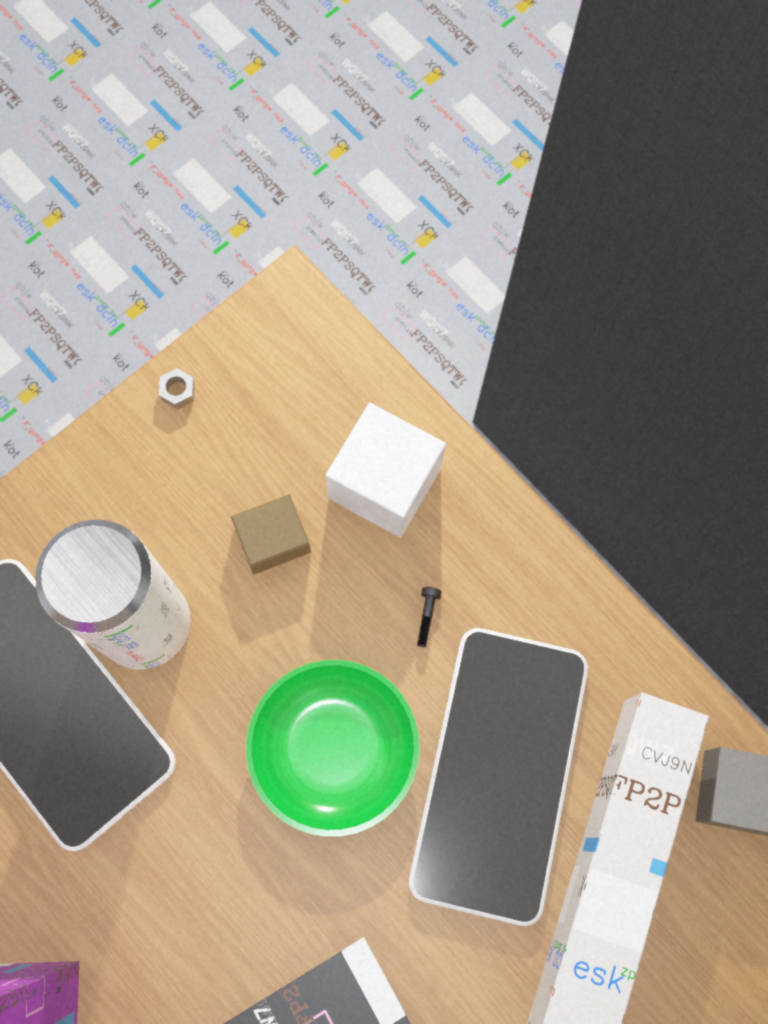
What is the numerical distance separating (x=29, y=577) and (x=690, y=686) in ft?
1.232

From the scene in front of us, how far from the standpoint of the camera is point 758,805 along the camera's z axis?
0.617 m

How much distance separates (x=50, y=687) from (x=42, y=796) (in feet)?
0.191

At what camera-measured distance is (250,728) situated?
0.637 m

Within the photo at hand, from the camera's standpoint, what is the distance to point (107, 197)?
5.504ft

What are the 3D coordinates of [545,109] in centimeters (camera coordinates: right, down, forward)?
(23.5, -58.5, 172.5)

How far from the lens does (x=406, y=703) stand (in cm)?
64.2

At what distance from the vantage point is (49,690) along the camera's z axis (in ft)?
2.134

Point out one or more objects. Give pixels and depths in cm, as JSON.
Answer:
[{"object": "bowl", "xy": [332, 747], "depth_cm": 64.9}, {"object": "block", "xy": [271, 534], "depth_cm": 66.0}]

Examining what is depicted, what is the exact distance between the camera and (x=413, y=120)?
5.634 ft

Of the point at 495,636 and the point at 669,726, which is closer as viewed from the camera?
the point at 669,726

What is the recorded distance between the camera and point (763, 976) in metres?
0.625

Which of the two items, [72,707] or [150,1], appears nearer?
[72,707]

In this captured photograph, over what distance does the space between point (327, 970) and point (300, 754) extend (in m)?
0.111

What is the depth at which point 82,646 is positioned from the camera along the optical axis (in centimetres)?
65.7

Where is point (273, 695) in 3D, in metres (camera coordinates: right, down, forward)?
(-0.060, 0.099, 0.643)

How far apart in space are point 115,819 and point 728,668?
100.6cm

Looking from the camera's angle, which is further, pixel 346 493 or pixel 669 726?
pixel 346 493
